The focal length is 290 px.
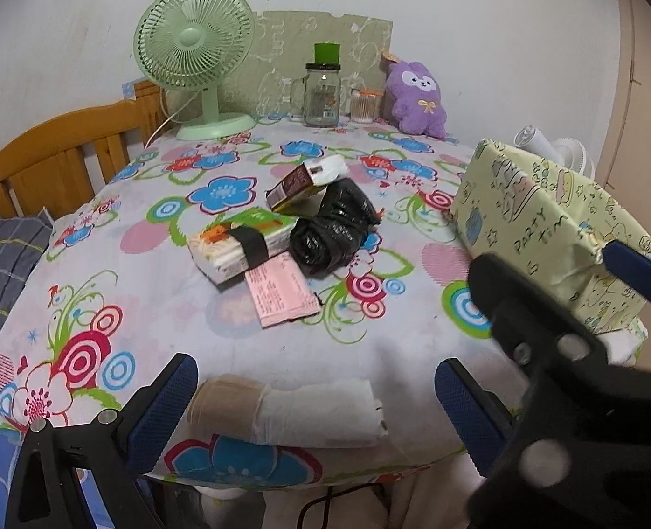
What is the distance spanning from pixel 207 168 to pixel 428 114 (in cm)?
47.7

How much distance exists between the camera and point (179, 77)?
36.9 cm

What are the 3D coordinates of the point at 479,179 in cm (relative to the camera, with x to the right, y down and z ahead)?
(13.6, -7.6, 22.1)

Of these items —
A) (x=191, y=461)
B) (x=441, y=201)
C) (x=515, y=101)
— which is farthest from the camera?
(x=515, y=101)

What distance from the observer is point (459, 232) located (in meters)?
0.266

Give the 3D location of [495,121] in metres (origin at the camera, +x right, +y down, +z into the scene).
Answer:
(0.531, -0.449, 0.700)

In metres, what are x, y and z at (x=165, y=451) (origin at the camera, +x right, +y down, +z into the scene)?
(-0.081, 0.095, 0.106)

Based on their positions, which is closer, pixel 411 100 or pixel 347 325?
pixel 347 325

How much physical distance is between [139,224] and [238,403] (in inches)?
9.24

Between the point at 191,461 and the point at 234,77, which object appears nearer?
the point at 191,461

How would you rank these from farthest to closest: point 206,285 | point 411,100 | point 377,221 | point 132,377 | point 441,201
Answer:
point 411,100
point 441,201
point 377,221
point 206,285
point 132,377

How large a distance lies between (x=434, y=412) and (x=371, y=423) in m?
0.047

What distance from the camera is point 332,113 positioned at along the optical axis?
0.531m

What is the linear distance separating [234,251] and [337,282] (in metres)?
0.077

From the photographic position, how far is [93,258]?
212 millimetres

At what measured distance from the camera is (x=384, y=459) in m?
0.117

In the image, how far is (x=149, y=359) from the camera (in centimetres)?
14.6

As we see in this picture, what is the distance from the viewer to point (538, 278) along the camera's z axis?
0.141 metres

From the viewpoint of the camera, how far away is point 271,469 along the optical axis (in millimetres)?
111

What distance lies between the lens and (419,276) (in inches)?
8.60

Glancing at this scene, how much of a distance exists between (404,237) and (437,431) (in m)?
0.175

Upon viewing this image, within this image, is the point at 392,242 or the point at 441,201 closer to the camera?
the point at 392,242

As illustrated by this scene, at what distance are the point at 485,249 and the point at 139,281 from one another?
281 mm
